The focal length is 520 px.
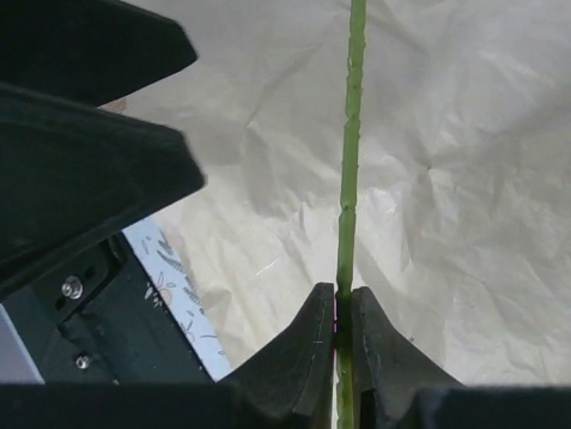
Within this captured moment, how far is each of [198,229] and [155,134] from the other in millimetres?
173

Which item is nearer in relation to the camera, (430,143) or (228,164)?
(430,143)

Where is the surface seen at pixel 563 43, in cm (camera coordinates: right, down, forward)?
(11.6, -7.2, 20.6)

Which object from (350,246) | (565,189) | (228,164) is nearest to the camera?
(350,246)

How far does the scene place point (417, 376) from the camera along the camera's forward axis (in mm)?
79

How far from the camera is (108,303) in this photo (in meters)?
0.341

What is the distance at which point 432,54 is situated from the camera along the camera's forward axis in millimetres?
231

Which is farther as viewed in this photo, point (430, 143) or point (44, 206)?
point (430, 143)

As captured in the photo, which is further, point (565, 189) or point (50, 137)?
point (565, 189)

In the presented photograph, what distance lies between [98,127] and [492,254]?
7.17 inches

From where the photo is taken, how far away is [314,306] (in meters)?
0.120

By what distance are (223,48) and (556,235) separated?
7.48 inches

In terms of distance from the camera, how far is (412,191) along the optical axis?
23.0 cm

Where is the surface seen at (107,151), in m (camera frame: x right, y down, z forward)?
(-0.032, -0.011, 0.098)

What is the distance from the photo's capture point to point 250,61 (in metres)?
0.271

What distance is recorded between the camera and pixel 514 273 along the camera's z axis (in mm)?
220

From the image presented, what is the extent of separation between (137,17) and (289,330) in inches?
4.17

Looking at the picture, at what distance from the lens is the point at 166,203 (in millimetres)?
107

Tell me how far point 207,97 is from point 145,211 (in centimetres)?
18.4

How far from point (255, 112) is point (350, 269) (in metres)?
0.141

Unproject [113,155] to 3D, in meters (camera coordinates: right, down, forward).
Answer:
(-0.031, -0.011, 0.098)

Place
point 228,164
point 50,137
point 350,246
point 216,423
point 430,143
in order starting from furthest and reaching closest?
point 228,164 > point 430,143 > point 350,246 > point 50,137 > point 216,423

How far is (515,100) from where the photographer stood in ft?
0.701
